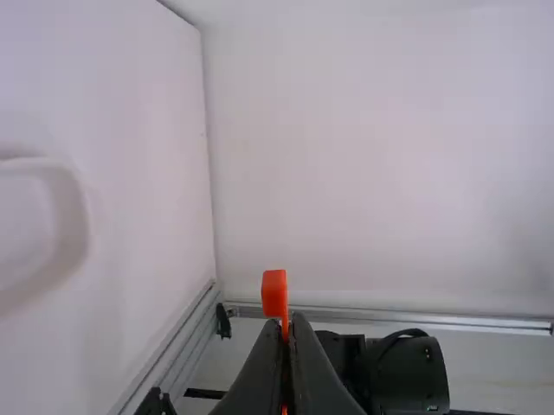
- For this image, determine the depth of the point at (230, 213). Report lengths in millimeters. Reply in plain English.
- Its depth is about 985 mm.
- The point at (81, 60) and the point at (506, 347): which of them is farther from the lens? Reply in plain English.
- the point at (506, 347)
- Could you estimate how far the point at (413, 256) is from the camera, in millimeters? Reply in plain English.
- 954 mm.
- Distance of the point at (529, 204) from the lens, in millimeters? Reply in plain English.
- Roughly 884 mm.
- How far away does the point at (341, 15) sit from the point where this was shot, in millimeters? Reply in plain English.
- 824 mm or so.
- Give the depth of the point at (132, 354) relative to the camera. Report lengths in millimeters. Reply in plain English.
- Its depth is about 585 mm.
